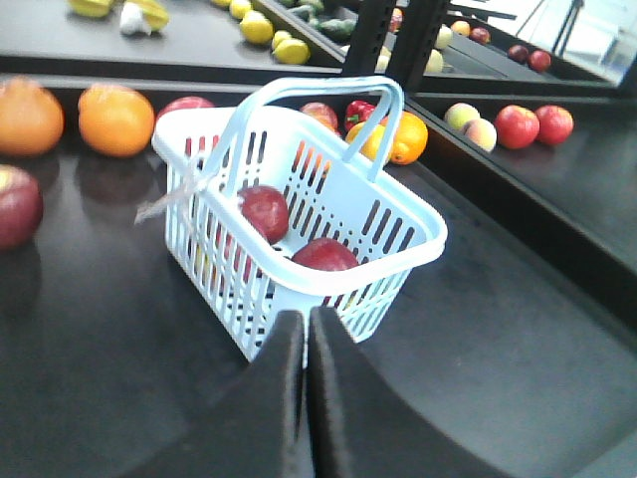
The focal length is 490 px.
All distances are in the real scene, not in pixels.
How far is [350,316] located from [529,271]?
15.53 inches

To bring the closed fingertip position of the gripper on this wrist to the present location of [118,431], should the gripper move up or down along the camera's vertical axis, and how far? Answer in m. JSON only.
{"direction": "down", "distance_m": 0.132}

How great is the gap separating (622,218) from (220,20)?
43.37 inches

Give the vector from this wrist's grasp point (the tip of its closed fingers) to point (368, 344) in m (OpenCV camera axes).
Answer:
(0.065, 0.103, 0.404)

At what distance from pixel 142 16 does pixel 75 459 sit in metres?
1.000

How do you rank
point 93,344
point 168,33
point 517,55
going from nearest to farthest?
1. point 93,344
2. point 168,33
3. point 517,55

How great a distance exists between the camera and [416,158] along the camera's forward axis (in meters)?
0.954

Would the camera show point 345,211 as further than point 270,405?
Yes

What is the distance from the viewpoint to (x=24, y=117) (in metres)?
0.593

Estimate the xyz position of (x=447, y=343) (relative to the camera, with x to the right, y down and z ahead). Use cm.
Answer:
(15.8, 14.0, 55.7)

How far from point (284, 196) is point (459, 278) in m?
0.261

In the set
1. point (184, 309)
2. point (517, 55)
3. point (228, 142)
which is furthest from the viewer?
point (517, 55)

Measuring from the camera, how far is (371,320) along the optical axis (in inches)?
19.32

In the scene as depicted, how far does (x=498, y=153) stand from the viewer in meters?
1.081

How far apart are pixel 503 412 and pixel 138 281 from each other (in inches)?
15.43

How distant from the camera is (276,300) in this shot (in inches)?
14.97

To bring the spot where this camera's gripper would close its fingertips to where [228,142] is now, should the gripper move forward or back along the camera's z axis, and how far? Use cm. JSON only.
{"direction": "forward", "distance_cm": 26.6}

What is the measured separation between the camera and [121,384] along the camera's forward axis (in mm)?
412

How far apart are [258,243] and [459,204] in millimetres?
571

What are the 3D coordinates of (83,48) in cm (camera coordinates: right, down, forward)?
(-44.0, -33.6, 97.4)

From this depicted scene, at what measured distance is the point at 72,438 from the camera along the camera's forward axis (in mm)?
367

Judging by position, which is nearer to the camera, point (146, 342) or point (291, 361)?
point (291, 361)

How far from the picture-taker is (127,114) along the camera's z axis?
652 millimetres

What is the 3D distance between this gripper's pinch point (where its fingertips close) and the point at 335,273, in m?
0.243

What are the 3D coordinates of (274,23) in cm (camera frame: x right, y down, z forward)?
(-9.0, -53.4, 134.5)

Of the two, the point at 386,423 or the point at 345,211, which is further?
the point at 345,211

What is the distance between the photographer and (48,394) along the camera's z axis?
0.389 m
